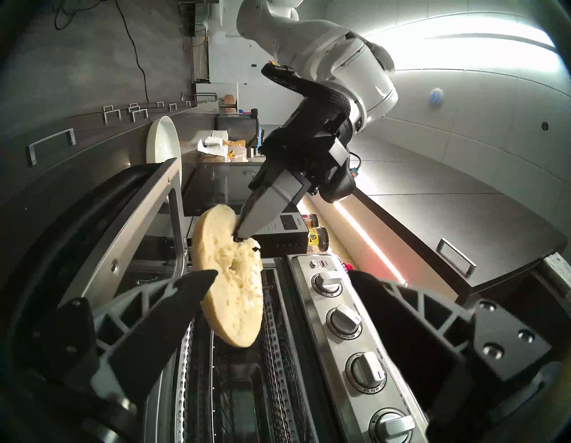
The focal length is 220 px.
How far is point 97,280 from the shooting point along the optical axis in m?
0.108

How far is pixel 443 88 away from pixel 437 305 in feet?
8.845

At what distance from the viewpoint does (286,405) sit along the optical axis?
258 millimetres

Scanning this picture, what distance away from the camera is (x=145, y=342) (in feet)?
0.207

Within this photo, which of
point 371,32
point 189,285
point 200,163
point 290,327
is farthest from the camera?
point 371,32

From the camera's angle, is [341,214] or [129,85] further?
[129,85]

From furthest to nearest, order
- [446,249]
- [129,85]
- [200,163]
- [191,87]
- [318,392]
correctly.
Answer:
1. [191,87]
2. [129,85]
3. [200,163]
4. [446,249]
5. [318,392]

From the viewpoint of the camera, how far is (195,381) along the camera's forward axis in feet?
0.916

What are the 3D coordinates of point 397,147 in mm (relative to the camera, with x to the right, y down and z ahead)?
(919, -547, 1659)

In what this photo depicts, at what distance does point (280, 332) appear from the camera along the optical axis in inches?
12.73

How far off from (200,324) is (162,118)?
1.262 feet

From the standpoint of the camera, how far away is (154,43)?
2.153 meters

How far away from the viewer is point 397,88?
2505 millimetres

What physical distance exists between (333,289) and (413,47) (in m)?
3.054

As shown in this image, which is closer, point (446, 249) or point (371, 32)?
point (446, 249)

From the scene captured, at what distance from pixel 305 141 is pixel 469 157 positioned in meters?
2.308

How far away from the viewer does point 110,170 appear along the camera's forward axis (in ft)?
0.813

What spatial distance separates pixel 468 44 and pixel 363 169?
6.043ft

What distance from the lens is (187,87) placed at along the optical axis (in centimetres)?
395.2

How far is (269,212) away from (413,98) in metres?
2.922

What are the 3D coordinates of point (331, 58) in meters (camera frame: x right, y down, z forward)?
(0.058, -0.190, 0.243)

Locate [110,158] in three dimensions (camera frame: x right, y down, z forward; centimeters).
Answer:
(-21.8, -7.3, 24.6)

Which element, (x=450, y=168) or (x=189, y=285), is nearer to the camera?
(x=189, y=285)
